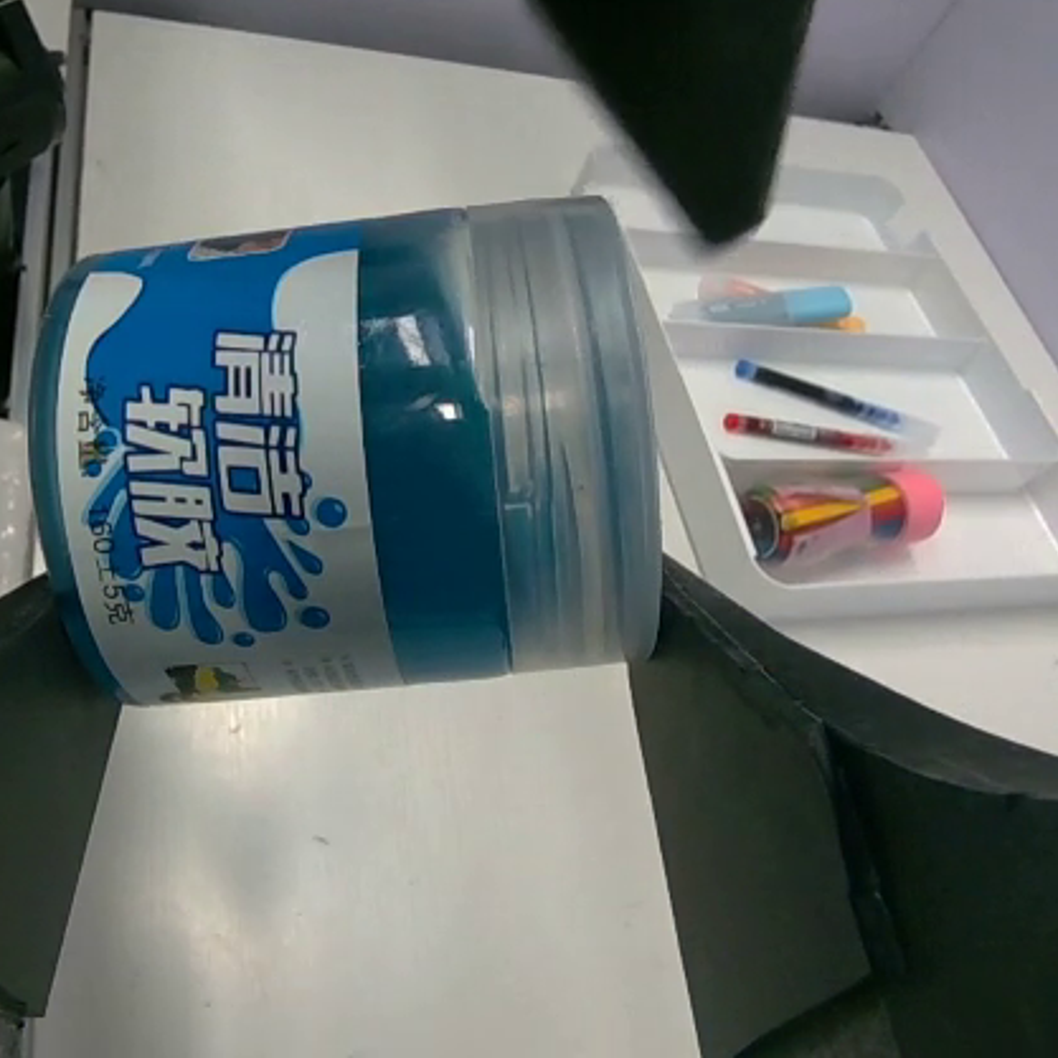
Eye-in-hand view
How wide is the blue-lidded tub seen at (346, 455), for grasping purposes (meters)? 0.069 meters
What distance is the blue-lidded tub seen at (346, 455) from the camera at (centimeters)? 10.7 centimeters
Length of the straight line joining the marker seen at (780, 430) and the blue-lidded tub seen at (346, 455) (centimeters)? 55.1 centimeters
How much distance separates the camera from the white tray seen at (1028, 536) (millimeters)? 619 millimeters
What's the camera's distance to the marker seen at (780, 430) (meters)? 0.607 meters
